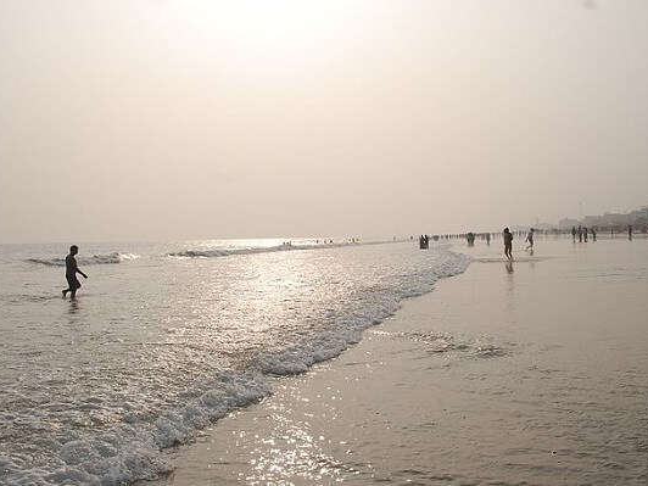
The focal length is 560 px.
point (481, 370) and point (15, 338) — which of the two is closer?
point (481, 370)

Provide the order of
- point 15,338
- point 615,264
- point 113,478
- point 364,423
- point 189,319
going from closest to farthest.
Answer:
point 113,478 < point 364,423 < point 15,338 < point 189,319 < point 615,264

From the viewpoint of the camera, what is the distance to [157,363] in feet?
27.7

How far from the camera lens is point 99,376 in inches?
303

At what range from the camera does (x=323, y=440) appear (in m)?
5.15

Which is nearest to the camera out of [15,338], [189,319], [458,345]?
[458,345]

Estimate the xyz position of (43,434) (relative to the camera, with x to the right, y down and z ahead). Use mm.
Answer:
(-2674, 1825, 5464)

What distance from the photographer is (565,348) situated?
333 inches

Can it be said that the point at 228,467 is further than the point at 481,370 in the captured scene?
No

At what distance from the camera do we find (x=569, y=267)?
2668 centimetres

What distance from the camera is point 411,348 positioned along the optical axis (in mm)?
9376

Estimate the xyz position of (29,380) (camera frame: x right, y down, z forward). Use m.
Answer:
(-3.87, 1.82, 7.56)

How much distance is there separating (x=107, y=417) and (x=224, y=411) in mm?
1217

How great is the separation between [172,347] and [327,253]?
2212 inches

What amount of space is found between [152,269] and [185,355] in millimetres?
30872

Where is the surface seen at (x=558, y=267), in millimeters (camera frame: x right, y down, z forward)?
(11406, 1192, 27156)

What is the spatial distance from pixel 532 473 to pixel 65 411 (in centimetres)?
481

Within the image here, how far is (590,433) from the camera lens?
4885 millimetres

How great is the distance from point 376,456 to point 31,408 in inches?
157

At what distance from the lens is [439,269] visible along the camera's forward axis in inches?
1107

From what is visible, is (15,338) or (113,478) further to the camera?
(15,338)

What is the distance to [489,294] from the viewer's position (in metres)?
17.0

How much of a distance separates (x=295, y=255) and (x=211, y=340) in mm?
56247
